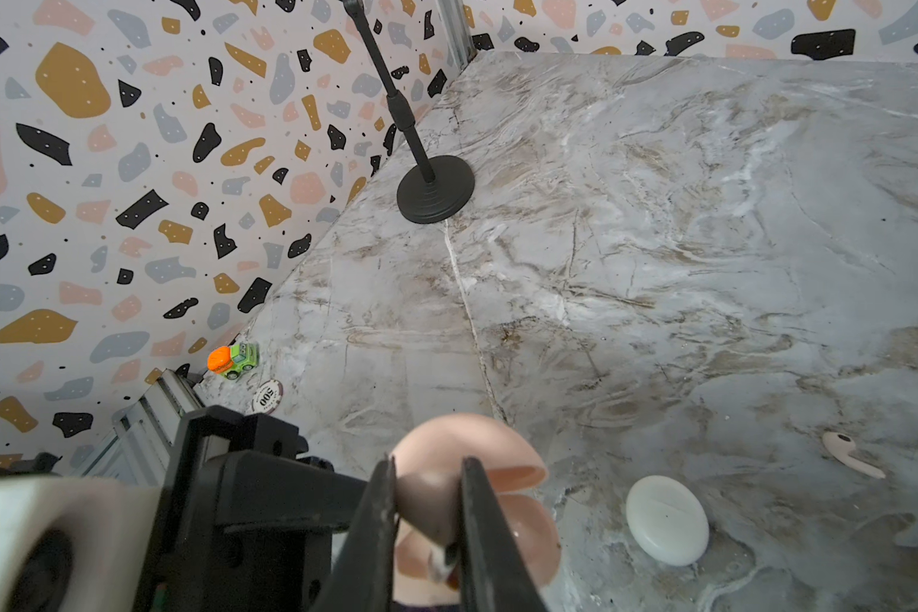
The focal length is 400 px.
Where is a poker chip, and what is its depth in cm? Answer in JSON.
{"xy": [267, 396], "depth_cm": 47.1}
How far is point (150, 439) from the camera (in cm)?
49.7
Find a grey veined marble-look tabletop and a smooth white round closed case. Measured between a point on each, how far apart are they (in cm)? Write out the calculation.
Grey veined marble-look tabletop: at (731, 179), depth ≈ 42.3 cm
Smooth white round closed case: at (667, 528), depth ≈ 26.9 cm
Offset across the image ≈ 29.4 cm
Depth offset = 42.3 - 26.9 = 15.4 cm
Straight-line distance = √(offset across the image² + depth offset²) = √(29.4² + 15.4²) = 33.2 cm
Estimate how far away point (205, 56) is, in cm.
49.6
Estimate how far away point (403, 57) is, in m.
0.72
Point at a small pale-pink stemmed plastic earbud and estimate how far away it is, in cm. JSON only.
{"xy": [426, 504], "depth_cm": 7.7}
